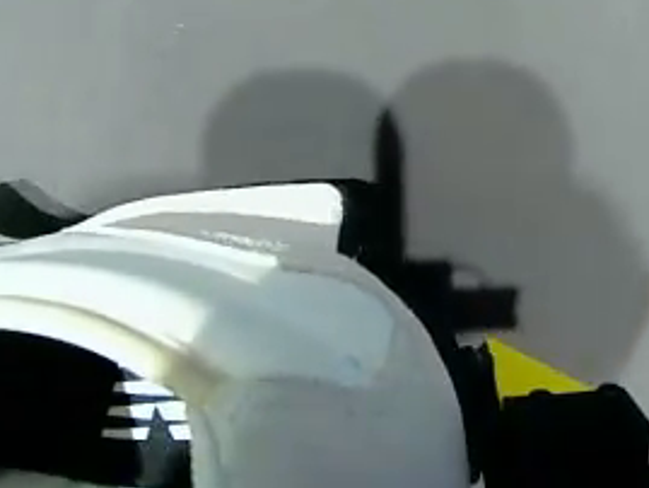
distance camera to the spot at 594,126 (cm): 16
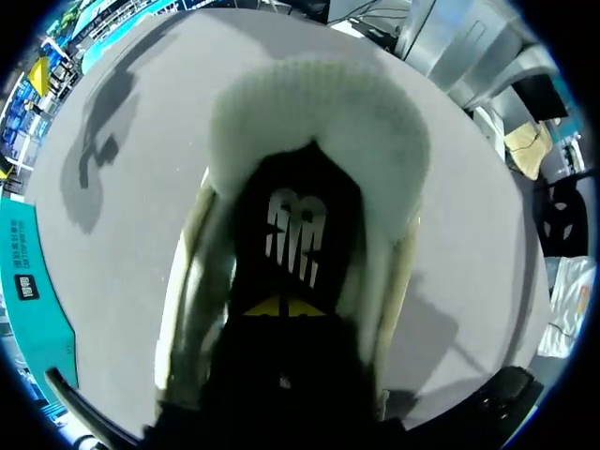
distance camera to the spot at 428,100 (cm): 16
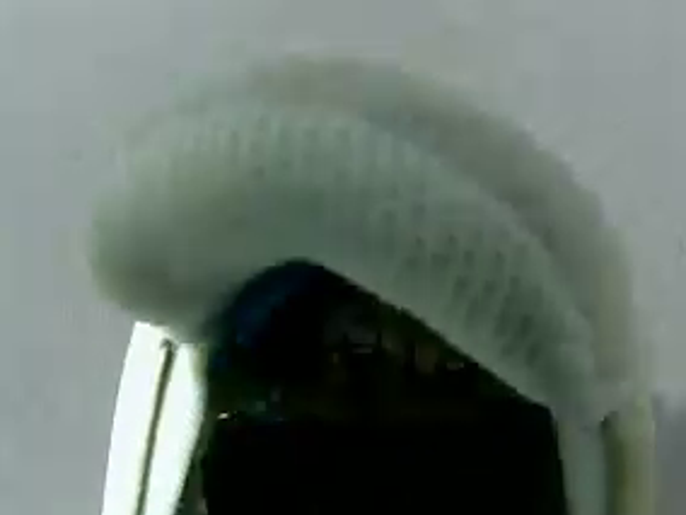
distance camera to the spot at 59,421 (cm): 16
